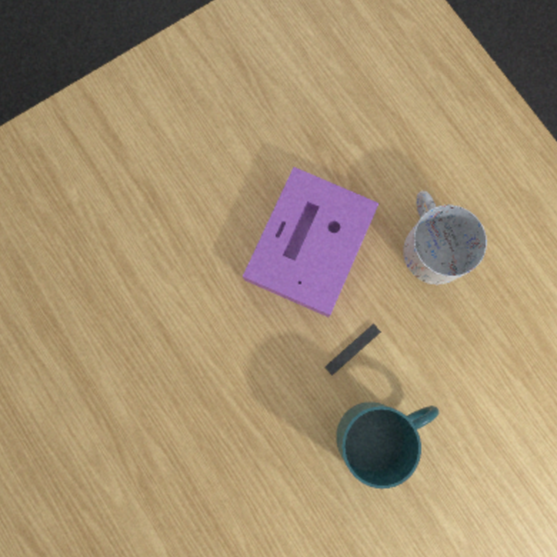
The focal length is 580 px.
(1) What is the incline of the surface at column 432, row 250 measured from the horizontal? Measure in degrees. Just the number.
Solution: 0
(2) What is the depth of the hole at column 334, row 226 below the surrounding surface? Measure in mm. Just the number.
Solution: 20
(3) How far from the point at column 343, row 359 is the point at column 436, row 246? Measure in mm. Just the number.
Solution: 182
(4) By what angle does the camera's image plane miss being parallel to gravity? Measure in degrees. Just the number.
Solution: 81
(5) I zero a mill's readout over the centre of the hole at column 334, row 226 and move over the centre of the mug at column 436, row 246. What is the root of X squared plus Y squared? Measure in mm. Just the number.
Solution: 131
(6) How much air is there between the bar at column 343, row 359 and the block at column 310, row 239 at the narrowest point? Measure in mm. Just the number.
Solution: 41
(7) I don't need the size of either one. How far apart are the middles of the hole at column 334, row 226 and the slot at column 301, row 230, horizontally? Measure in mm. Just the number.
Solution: 40
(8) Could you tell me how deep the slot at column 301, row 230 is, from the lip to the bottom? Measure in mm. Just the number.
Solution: 21
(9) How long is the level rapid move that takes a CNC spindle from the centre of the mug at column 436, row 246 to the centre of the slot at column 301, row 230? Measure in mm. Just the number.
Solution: 169
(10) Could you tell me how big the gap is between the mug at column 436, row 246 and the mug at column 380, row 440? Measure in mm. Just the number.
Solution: 144
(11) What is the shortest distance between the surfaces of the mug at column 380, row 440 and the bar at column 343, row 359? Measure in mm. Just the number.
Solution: 44
